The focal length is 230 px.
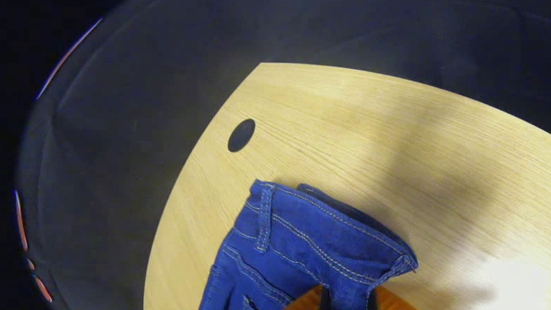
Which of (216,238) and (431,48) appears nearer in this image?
(216,238)

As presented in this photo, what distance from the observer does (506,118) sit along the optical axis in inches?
4.06

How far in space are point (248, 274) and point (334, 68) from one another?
0.289 m

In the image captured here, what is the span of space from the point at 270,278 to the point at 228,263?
0.059m

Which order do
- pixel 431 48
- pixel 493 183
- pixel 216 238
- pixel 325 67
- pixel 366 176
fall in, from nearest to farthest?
pixel 493 183 < pixel 366 176 < pixel 216 238 < pixel 325 67 < pixel 431 48

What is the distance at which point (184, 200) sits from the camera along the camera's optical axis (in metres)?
0.363

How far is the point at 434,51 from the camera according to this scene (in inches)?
15.52

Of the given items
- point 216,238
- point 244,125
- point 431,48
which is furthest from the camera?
point 431,48

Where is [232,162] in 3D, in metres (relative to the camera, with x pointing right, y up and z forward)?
(-0.060, -0.009, 0.302)

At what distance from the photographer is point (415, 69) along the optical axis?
1.463 feet

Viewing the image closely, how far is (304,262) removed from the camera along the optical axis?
0.143 meters

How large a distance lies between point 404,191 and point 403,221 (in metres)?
0.025

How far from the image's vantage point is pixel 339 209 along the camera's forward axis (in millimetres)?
150

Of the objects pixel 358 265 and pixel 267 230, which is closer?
pixel 358 265

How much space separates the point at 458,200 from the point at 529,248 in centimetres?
6.6

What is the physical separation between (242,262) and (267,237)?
4.2 centimetres

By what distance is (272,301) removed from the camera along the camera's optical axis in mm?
144

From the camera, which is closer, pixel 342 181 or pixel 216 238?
pixel 342 181

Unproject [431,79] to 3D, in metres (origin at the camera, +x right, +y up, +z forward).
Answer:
(0.380, 0.254, 0.456)

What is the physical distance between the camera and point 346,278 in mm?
113

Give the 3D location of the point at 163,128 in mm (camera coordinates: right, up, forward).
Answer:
(-212, 65, 373)

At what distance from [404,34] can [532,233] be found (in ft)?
1.693

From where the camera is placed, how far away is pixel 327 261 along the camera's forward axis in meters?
0.128
